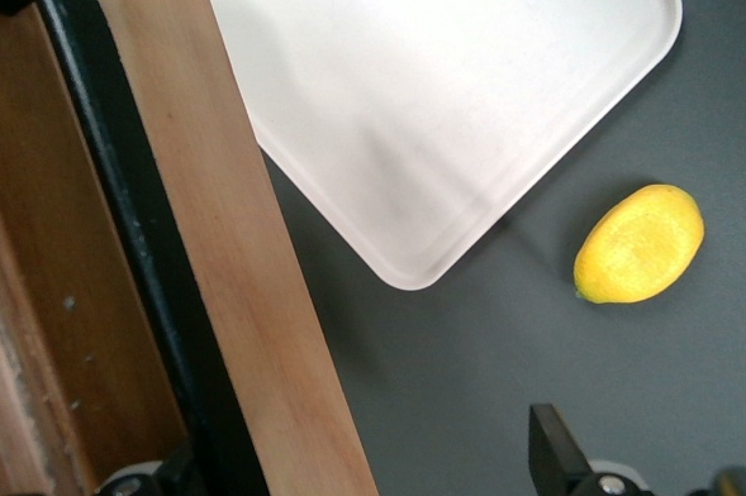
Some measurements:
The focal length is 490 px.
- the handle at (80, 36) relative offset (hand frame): left 3 inches; up 4 inches; back 1 inch
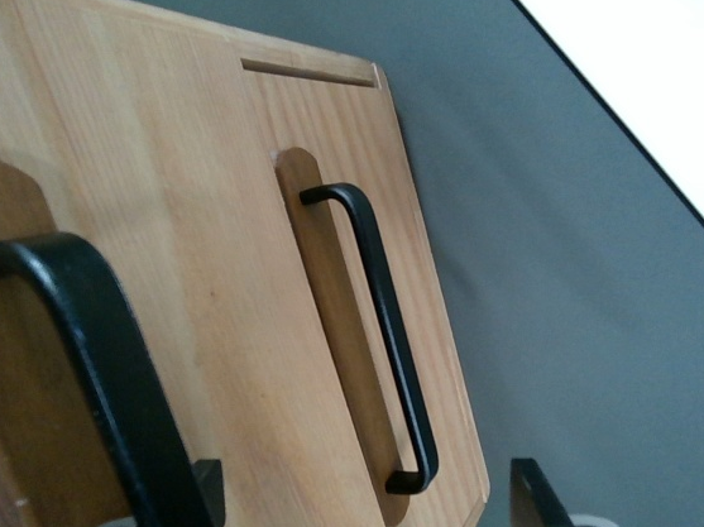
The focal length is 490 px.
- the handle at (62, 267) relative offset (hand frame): left 2 inches; up 3 inches; back 2 inches
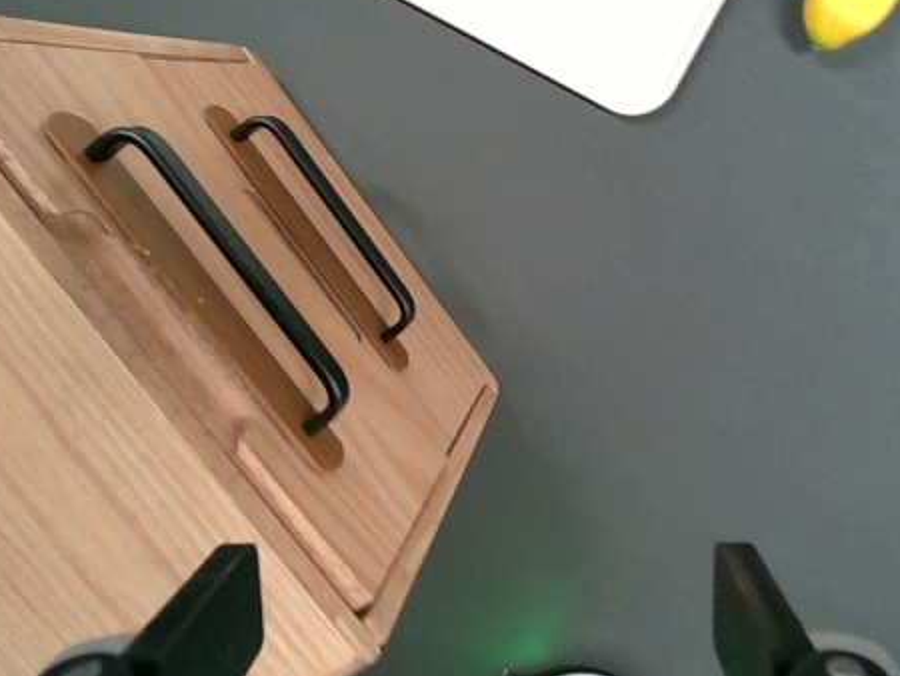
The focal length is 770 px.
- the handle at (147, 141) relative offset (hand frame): left 6 inches; up 4 inches; forward 8 inches
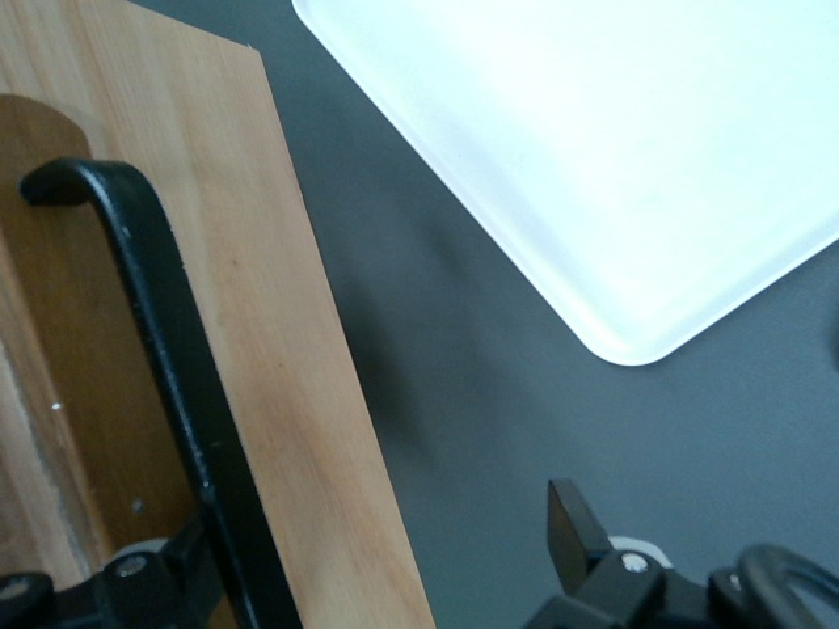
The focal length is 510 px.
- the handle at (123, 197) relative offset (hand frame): left 2 inches; up 3 inches; back 1 inch
